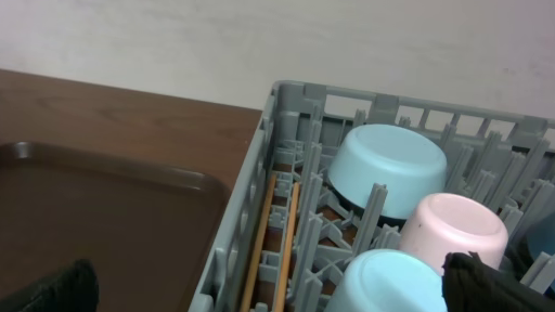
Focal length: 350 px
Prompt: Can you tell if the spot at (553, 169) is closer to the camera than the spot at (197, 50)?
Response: Yes

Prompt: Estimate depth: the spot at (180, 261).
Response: Approx. 306 millimetres

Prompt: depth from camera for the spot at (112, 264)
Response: Approx. 293 millimetres

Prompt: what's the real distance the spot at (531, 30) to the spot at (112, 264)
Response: Approx. 618 millimetres

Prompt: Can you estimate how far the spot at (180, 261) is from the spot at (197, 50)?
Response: Approx. 395 millimetres

